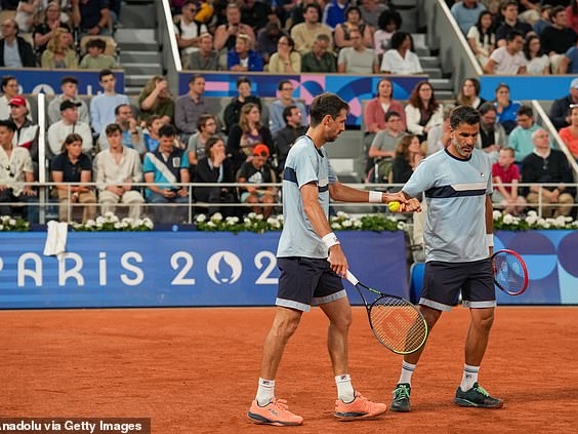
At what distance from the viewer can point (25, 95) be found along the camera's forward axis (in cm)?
1878

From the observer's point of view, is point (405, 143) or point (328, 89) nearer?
point (405, 143)

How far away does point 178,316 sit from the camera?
15424 millimetres

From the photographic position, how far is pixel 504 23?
23.3 metres

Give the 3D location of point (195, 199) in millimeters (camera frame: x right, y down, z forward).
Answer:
(-1490, -277, 17126)

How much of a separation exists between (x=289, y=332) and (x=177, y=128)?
38.6 feet

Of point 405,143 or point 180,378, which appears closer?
point 180,378

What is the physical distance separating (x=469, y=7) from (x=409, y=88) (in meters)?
3.68

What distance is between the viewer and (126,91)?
2169 centimetres

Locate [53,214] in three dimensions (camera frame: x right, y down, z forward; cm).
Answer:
(-361, -3, 1657)

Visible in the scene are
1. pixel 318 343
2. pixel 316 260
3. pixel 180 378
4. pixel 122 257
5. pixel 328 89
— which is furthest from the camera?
pixel 328 89

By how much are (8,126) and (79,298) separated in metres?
2.95

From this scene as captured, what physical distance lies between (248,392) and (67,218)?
835 centimetres

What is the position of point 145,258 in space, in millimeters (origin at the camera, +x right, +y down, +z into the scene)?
(-2211, 629, 16555)

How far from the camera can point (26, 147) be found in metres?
17.5

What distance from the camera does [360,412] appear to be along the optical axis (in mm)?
7788

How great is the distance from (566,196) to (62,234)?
8218mm

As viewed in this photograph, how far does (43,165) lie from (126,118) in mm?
2147

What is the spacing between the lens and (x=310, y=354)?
11.4 m

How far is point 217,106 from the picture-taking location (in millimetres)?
19515

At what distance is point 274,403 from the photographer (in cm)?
764

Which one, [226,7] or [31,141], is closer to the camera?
[31,141]

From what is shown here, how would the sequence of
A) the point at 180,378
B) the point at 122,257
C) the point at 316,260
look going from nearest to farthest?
the point at 316,260
the point at 180,378
the point at 122,257
